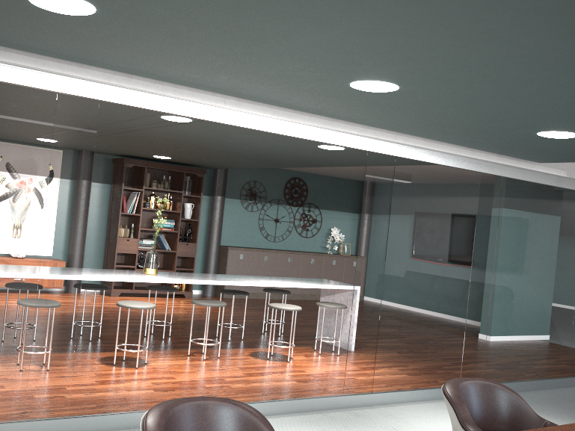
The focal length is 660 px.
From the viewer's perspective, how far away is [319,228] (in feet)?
39.7

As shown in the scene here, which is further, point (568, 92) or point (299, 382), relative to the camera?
point (299, 382)

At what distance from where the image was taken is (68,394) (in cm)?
366

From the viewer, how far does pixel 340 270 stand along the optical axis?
1189cm

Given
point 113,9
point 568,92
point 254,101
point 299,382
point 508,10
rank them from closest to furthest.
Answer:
1. point 508,10
2. point 113,9
3. point 568,92
4. point 254,101
5. point 299,382

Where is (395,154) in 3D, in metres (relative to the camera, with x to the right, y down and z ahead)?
(0.80, -0.45, 4.98)

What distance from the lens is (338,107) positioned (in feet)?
13.4

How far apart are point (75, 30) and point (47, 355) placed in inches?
70.4

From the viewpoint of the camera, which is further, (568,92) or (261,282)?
(261,282)

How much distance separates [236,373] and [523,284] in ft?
8.71

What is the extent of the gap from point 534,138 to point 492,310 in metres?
1.81

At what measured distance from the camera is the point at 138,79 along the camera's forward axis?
12.2 feet

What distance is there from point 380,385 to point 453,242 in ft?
4.30

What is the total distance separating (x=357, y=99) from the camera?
377 centimetres

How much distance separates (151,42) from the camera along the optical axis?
115 inches

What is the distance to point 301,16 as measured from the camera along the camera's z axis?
236 cm

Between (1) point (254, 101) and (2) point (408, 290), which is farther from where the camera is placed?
(2) point (408, 290)

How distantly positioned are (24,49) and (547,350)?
5.21 metres

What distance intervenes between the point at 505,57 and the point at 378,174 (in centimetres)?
232

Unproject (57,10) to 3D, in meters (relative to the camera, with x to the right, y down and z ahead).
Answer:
(-0.88, -0.78, 2.50)

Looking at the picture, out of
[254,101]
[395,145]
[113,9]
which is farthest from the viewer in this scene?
[395,145]

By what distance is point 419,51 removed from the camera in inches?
105

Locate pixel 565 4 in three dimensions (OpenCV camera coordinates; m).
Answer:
(0.83, -0.63, 2.02)
